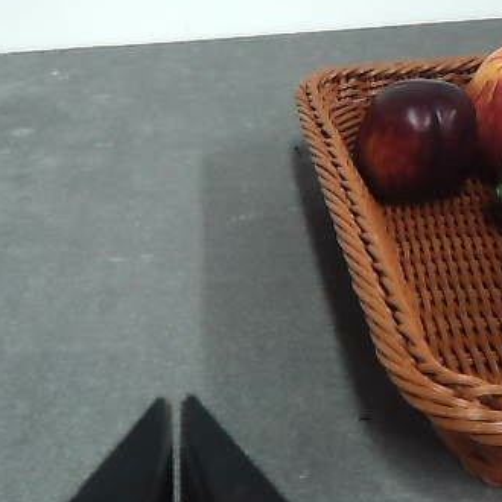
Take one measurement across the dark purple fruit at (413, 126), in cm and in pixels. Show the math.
Real span ≈ 6.4 cm
Opposite edges: (405, 81), (428, 199)
Span in pixels = √((428 − 405)² + (199 − 81)²) = 120 px
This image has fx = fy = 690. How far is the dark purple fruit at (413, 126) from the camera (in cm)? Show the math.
Distance = focal length × real span ÷ span in pixels = 690 × 6.4 ÷ 120 = 36.8 cm
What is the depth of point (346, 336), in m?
0.310
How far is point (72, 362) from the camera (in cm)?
31.0
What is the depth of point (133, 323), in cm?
33.0
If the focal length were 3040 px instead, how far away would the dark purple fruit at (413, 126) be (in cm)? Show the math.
Distance = focal length × real span ÷ span in pixels = 3040 × 6.4 ÷ 120 = 162.1 cm
